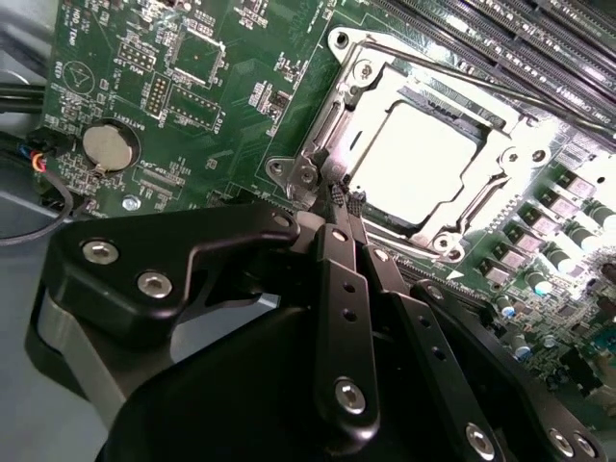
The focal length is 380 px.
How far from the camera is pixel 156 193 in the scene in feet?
0.564

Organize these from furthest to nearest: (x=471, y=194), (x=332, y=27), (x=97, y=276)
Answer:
(x=471, y=194) → (x=332, y=27) → (x=97, y=276)

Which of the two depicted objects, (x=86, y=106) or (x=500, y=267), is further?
(x=500, y=267)

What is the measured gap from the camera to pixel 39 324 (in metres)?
0.075

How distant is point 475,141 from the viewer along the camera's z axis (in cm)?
14.9

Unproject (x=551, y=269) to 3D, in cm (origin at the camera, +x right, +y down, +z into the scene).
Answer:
(12.0, 2.0, 18.5)

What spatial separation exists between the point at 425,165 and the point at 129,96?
122 millimetres

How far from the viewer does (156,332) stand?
0.070 meters

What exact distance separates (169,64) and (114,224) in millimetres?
89

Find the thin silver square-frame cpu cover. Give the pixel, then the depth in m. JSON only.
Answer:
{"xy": [496, 173], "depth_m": 0.160}

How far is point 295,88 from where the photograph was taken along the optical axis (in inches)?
5.79

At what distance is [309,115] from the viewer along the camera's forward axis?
0.152 m

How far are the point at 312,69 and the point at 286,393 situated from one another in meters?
0.117

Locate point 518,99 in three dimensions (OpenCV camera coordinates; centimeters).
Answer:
(8.1, -4.9, 14.4)

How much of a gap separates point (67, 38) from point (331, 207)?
0.384ft

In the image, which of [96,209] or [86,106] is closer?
[86,106]

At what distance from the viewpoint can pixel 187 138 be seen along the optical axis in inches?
6.24

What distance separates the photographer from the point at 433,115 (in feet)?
0.477

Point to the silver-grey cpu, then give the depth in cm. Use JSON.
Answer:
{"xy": [419, 164], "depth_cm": 15.3}
